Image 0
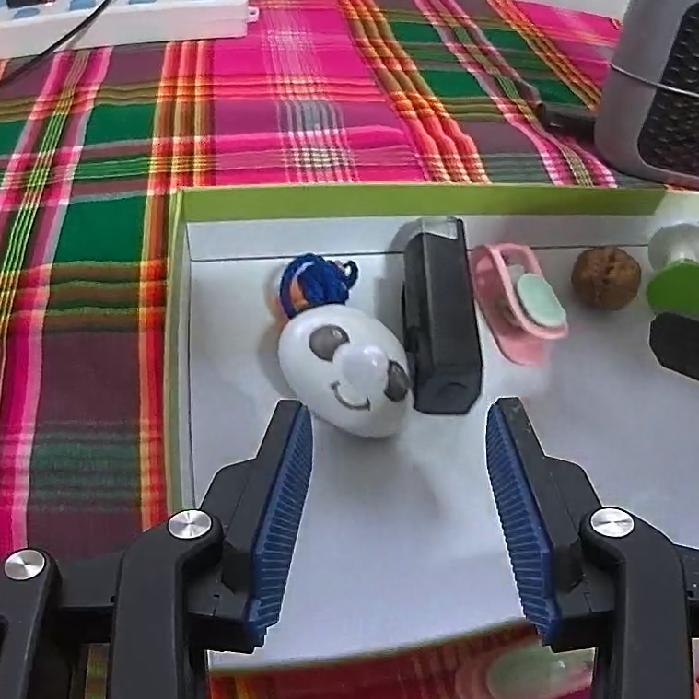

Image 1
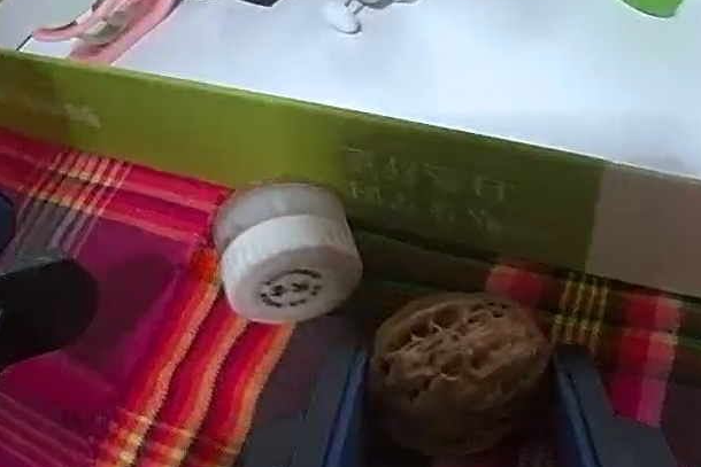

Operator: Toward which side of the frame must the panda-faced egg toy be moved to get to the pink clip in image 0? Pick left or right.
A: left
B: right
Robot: B
